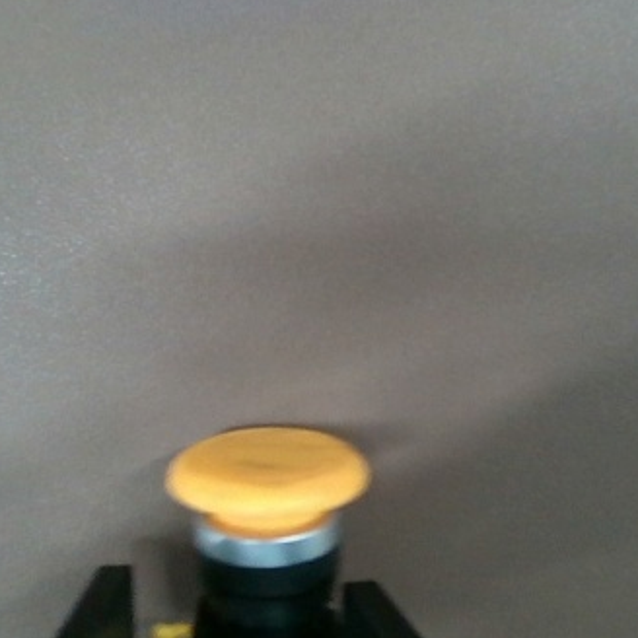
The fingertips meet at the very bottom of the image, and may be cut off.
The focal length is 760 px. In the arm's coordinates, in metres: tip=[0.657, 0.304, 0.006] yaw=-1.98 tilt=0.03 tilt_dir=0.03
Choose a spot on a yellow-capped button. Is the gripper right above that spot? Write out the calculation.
Yellow-capped button: pixel (261, 479)
Spot straight below the gripper: (245, 609)
Offset right in the image: about 0.005 m
Offset up in the image: about 0.033 m
Image right, in the arm's axes = (cos(yaw), sin(yaw)) = (cos(-1.98), sin(-1.98)) = (-0.398, -0.917)
Image up, in the arm's axes = (-sin(yaw), cos(yaw)) = (0.917, -0.398)
Move = offset right * image right + offset up * image up = 0.005 * (-0.398, -0.917) + 0.033 * (0.917, -0.398) = (0.028, -0.018) m
New position = tip + move = (0.657, 0.304) + (0.028, -0.018) = (0.685, 0.286) m
Distance to move = sqrt(0.028^2 + (-0.018)^2) = 0.033 m
Lined up (within 0.02 m)? 0.033 >= 0.02, so no
